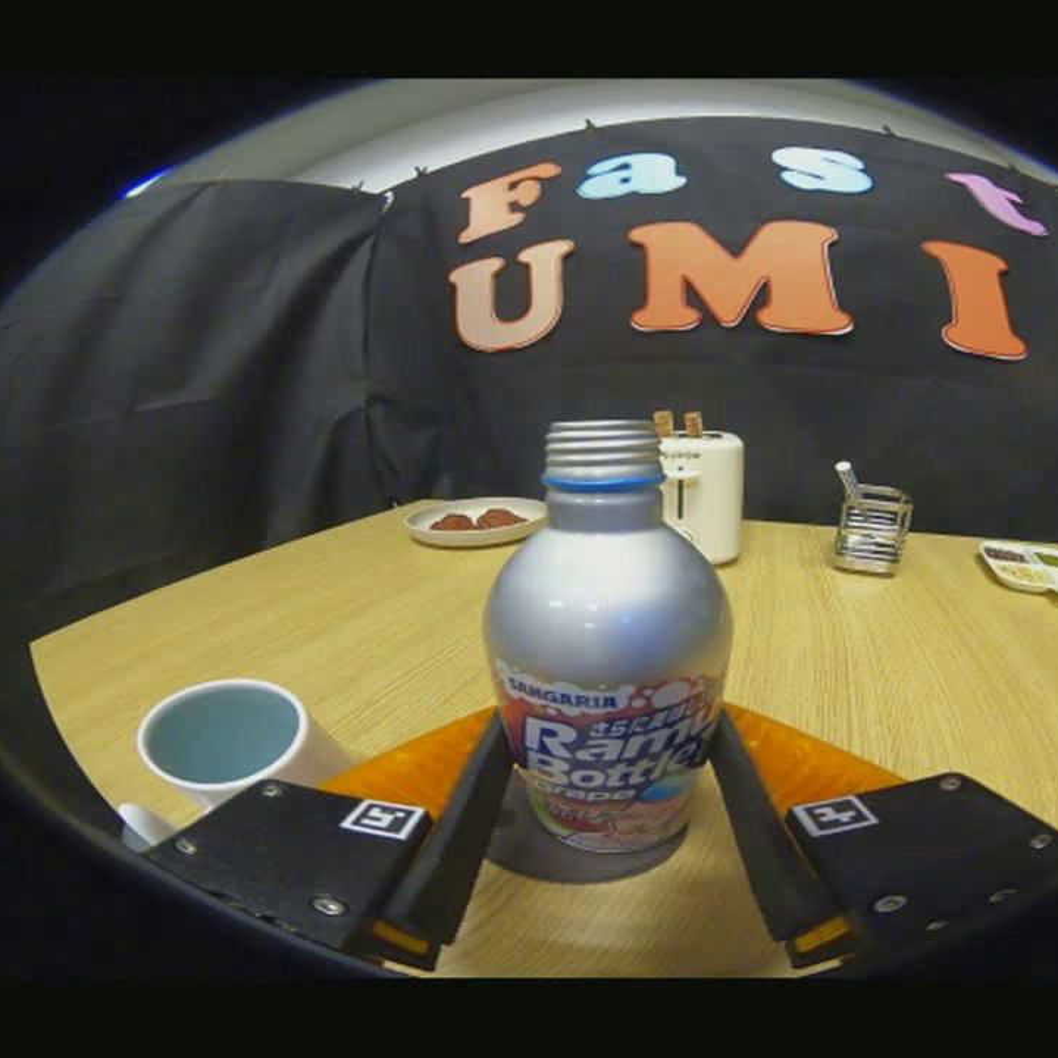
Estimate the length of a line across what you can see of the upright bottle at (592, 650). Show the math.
Physical span ≈ 6.0 cm
Edges: (488, 650), (729, 650)
Apparent span = 729 - 488 = 241 px
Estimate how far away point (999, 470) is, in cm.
55.6
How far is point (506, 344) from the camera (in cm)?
88.1
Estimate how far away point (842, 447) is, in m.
0.678
